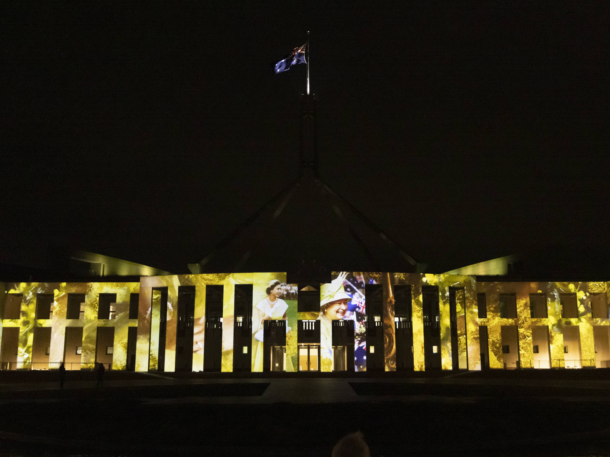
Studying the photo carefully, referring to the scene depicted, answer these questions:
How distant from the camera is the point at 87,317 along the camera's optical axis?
1661 inches

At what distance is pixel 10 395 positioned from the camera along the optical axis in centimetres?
2318

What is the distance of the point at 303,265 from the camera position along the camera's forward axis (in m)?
38.5

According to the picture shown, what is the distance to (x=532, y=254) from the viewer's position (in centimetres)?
5467

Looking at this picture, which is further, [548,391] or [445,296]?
[445,296]

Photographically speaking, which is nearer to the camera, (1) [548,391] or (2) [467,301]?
(1) [548,391]

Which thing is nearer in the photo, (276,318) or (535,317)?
(276,318)

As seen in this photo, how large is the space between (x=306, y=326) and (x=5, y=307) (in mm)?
24683

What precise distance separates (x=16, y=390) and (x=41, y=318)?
24246 mm

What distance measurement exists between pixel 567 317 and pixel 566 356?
4.19 m

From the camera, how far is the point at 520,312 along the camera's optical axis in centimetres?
4160

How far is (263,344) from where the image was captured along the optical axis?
39.9m

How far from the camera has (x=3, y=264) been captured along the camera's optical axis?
5455 cm

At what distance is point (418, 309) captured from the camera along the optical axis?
129ft

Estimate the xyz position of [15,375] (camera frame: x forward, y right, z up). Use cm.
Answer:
(3282, -1739, -886)

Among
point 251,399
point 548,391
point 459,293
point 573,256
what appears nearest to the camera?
point 251,399

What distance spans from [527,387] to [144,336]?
88.6 ft

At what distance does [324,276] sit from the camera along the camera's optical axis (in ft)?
125

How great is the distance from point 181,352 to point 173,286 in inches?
380

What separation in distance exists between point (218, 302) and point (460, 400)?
32732 millimetres

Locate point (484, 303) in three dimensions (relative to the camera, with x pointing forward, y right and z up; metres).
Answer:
(48.61, 16.19, -6.80)

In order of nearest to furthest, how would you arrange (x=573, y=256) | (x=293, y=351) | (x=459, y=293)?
(x=293, y=351), (x=459, y=293), (x=573, y=256)

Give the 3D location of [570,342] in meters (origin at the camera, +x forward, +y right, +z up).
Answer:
(45.34, 22.38, -9.65)
